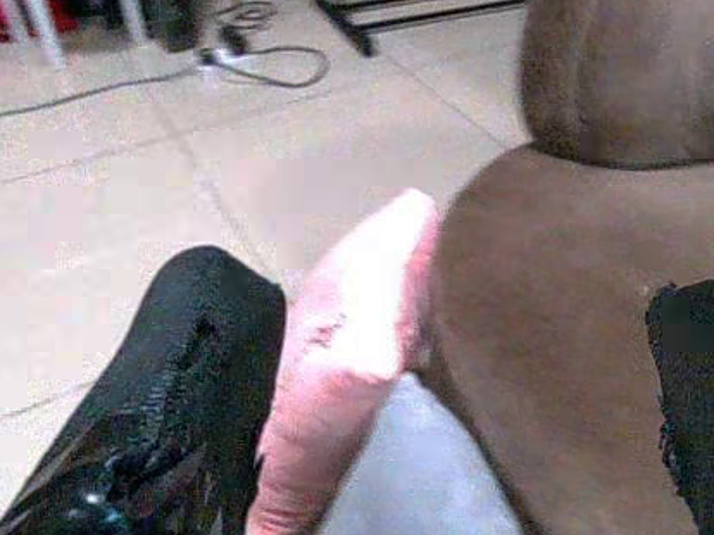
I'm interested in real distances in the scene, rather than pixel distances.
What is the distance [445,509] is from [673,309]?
0.386 meters

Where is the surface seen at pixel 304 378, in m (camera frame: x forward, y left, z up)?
(0.634, 0.045, -0.099)

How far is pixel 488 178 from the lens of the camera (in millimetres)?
693

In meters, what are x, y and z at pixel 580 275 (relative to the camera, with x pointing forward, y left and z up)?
(0.539, -0.177, -0.007)

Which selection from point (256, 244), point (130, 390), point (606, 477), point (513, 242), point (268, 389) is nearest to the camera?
point (130, 390)

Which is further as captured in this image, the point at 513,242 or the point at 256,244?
the point at 256,244

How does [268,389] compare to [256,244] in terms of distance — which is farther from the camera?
[256,244]

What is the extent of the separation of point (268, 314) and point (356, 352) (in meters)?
0.501

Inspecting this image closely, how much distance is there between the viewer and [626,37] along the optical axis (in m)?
0.602

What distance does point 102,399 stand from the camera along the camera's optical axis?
6.8 cm

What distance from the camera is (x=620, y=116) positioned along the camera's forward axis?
2.105 ft

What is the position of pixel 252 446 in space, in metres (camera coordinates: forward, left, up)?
(0.084, 0.012, -0.021)

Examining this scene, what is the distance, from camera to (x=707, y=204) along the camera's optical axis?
0.612 meters

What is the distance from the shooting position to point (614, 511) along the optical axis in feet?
1.375

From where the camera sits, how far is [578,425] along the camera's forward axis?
1.498 ft

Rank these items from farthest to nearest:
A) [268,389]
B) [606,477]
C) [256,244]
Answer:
[256,244], [606,477], [268,389]

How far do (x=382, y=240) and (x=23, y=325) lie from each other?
653 millimetres

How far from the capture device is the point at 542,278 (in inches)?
21.55

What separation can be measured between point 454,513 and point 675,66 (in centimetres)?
45.1

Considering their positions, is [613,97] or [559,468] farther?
[613,97]

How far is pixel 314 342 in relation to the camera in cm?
63.6

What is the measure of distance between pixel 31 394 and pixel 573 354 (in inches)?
30.74

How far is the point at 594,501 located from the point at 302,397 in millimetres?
289
